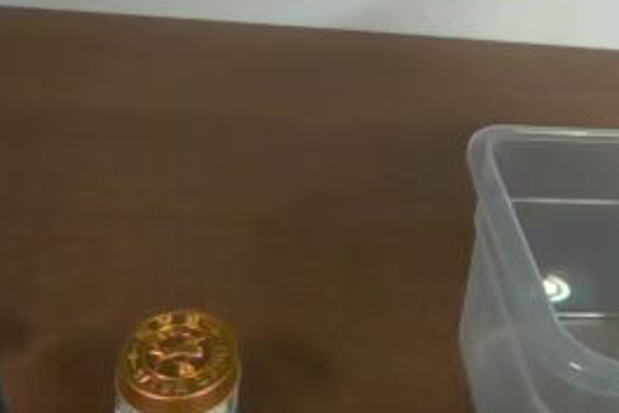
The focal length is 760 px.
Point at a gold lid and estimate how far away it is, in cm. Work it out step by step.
Pixel: (179, 362)
Opposite edges: (120, 364), (237, 364)
Apparent size = 237 - 120 = 117 px
Actual size: about 3.7 cm
Depth = focal length * actual size / apparent size = 760 * 3.7 / 117 = 24.0 cm
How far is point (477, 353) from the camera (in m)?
0.303
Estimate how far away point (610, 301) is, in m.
0.358
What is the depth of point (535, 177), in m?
0.321
